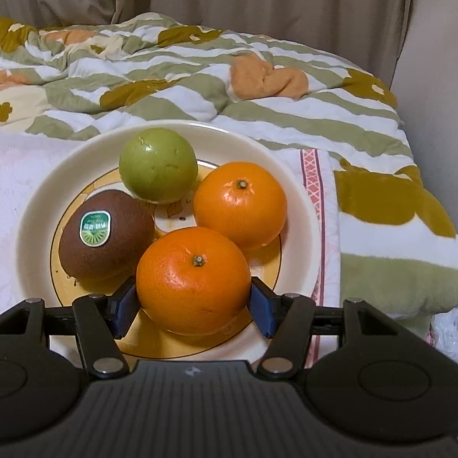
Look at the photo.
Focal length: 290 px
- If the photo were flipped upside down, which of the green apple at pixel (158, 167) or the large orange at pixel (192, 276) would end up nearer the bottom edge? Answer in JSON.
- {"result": "the green apple"}
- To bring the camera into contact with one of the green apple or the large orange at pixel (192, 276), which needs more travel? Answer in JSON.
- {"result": "the green apple"}
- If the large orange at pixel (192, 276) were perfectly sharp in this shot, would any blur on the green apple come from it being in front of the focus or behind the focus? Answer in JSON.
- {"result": "behind the focus"}
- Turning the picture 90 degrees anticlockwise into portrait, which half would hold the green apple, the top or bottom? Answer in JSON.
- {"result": "bottom"}
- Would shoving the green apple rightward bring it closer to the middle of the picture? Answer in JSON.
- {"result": "yes"}
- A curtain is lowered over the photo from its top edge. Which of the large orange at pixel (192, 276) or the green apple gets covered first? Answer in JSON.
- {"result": "the green apple"}
